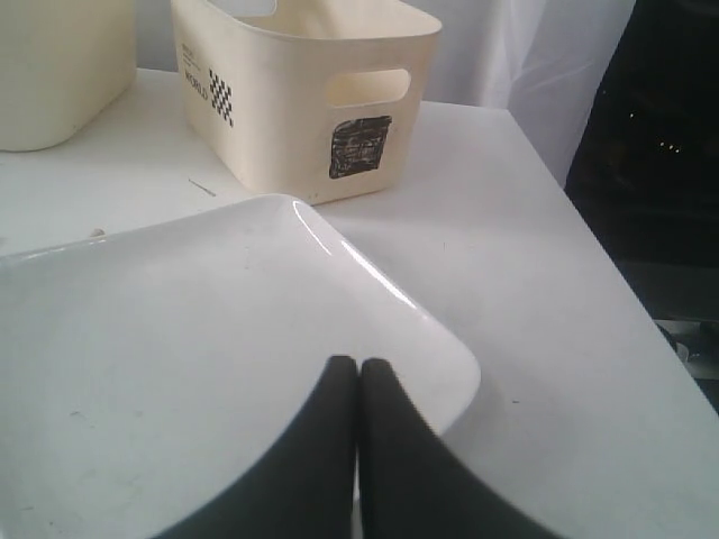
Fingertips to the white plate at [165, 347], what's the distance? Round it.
10 inches

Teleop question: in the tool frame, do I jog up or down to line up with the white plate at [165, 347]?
down

